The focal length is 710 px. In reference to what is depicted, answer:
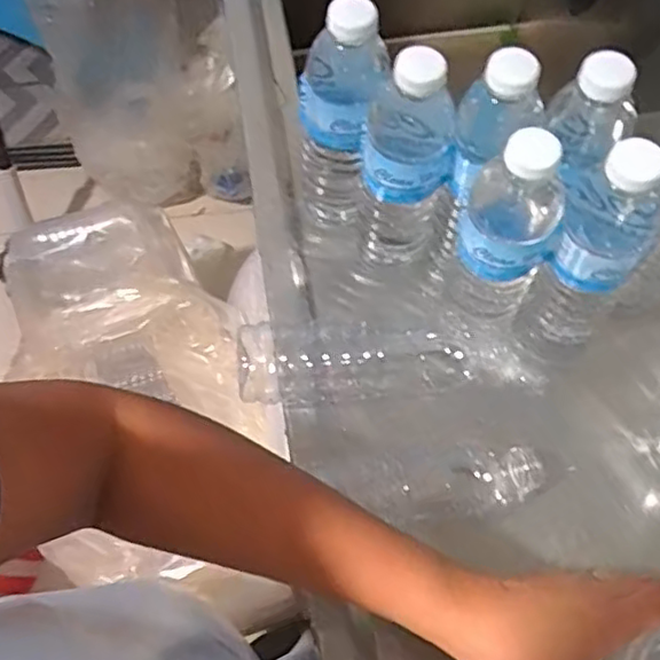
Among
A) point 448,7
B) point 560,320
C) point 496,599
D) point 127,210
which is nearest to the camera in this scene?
point 496,599

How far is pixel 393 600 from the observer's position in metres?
0.370

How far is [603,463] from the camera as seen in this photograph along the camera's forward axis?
1.788 feet

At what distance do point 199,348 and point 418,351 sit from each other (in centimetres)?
60.9

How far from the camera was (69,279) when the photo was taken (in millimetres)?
1135

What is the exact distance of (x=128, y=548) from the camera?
951mm

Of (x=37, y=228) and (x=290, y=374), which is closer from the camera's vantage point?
(x=290, y=374)

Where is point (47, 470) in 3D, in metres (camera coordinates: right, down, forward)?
(-0.138, 0.069, 0.345)

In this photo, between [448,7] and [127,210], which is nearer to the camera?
[127,210]

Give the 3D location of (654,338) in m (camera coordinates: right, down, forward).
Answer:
(0.263, 0.007, 0.572)

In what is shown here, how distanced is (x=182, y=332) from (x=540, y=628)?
0.807 meters

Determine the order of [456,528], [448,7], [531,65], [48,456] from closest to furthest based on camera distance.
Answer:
[48,456] → [531,65] → [456,528] → [448,7]

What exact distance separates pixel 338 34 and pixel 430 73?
0.078 meters

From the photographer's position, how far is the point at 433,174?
49.9 centimetres

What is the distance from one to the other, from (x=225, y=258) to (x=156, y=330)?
0.560 metres

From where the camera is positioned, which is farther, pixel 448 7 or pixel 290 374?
pixel 448 7

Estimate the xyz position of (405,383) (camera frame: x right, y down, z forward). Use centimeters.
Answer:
(5.9, 4.2, 55.5)

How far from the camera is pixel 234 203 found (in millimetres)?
1662

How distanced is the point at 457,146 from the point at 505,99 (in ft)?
0.152

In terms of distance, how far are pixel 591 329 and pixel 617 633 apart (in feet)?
0.881

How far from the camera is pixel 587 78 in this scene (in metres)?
0.438

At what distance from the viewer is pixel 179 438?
366 mm

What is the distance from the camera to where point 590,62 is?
43.4cm
